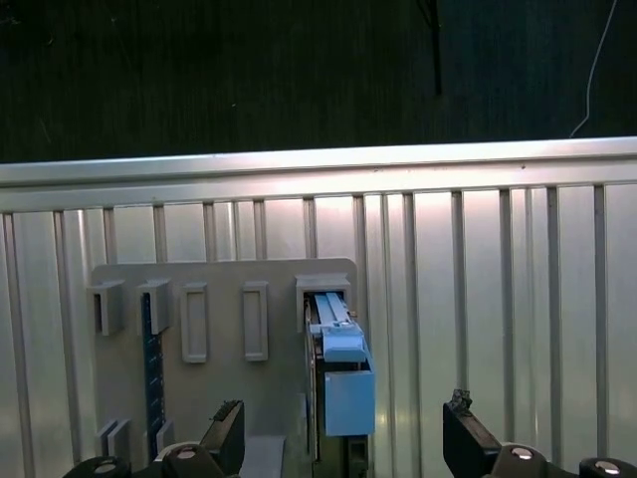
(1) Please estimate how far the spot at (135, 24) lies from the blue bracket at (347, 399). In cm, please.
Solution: 124.5 centimeters
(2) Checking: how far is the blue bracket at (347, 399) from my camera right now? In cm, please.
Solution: 16.0 centimeters
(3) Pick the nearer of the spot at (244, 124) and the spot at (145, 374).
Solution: the spot at (145, 374)
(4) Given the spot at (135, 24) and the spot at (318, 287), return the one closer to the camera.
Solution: the spot at (318, 287)
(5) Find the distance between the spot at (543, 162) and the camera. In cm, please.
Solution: 31.8 centimeters
